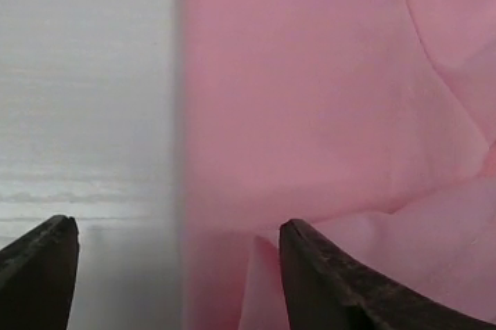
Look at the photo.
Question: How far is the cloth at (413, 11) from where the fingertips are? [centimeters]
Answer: 12.3 centimeters

